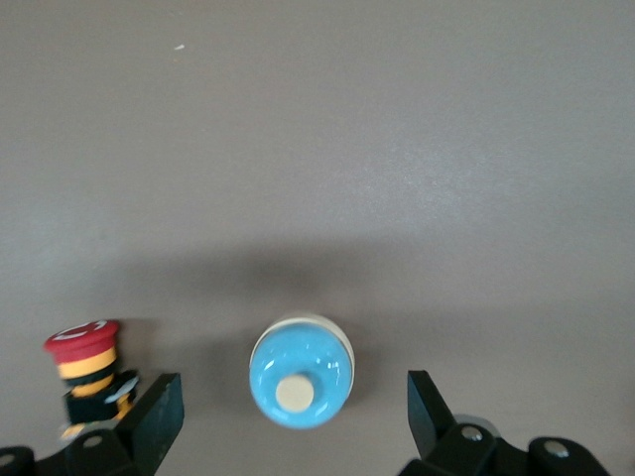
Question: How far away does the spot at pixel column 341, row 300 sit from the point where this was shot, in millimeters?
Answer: 238

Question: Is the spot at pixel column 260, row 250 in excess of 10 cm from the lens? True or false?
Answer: true

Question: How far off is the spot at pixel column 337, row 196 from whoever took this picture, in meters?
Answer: 0.235

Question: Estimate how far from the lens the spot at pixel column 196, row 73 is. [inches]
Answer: 9.4

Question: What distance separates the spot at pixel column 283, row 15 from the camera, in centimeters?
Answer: 23.3

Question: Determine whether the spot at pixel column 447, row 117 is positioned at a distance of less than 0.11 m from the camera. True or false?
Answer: false

